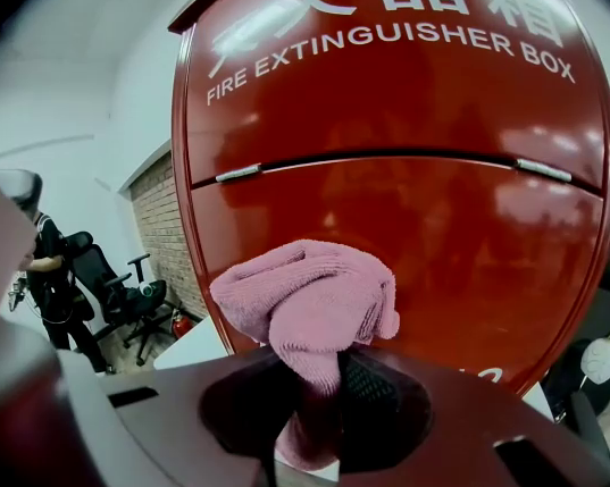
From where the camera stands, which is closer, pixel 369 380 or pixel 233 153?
pixel 369 380

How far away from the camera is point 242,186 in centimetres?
11.2

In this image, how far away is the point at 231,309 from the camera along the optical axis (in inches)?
3.30

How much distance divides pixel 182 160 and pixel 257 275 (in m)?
0.122

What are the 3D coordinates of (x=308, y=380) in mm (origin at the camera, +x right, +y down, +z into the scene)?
(0, 62, 65)

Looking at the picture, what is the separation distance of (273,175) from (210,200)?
57mm

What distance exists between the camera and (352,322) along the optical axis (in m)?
0.073

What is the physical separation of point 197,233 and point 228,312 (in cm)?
8.6

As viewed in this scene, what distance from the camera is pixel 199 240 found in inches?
5.44

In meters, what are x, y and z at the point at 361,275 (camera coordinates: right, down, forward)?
(0.028, 0.016, 0.081)

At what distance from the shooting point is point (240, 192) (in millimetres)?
108

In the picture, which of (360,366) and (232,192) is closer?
(360,366)

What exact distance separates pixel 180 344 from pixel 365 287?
48.8 cm

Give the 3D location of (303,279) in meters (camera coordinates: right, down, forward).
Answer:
(-0.001, 0.017, 0.079)

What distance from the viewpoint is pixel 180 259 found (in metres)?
1.202

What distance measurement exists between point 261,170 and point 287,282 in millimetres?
64

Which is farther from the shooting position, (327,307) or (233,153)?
(233,153)

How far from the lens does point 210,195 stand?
0.389ft

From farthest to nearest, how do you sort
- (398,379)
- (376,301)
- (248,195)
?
(248,195) → (376,301) → (398,379)

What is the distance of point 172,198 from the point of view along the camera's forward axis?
1.029 metres

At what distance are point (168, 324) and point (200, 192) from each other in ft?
5.940

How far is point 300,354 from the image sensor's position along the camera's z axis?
0.065 metres

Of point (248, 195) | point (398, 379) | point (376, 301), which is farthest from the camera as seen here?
point (248, 195)
